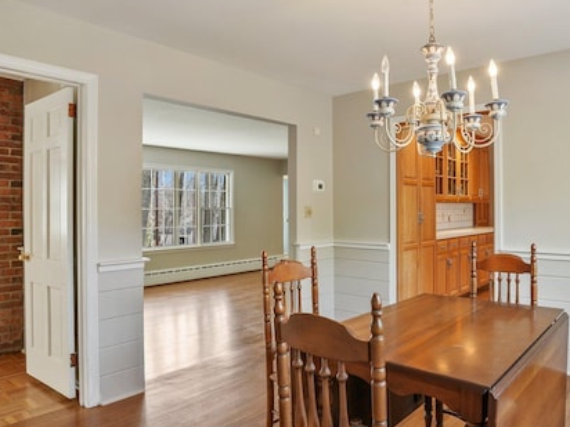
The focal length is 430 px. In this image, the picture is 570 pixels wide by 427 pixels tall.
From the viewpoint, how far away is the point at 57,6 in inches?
108

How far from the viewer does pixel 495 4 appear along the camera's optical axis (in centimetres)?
236

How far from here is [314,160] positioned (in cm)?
441

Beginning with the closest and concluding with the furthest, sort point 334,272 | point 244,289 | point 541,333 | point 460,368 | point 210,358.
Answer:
point 460,368
point 541,333
point 210,358
point 334,272
point 244,289

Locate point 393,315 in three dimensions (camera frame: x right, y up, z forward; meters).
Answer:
(0.54, -0.51, 2.11)

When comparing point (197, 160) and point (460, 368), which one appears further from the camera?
point (197, 160)

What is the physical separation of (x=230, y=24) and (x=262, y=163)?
21.1ft

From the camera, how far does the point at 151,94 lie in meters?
3.29

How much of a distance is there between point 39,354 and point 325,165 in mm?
2874

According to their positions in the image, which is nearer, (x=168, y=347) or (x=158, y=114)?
(x=168, y=347)

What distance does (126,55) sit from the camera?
10.3 feet

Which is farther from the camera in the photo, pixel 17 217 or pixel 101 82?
pixel 17 217

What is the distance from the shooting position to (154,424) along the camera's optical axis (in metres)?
2.71

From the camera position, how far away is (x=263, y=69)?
12.3 ft

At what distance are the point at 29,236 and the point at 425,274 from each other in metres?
3.59

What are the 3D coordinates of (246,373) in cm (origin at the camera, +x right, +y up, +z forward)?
(-27, -124, 345)

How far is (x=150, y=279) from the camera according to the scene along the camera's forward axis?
24.4ft

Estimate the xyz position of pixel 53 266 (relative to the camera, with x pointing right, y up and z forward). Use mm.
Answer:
(-1565, -358, 3257)

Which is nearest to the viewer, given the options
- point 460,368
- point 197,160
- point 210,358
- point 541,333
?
point 460,368

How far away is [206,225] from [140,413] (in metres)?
5.67

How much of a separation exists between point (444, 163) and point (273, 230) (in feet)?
15.5

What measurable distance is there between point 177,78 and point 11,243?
2.16 meters

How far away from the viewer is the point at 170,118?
5472 mm
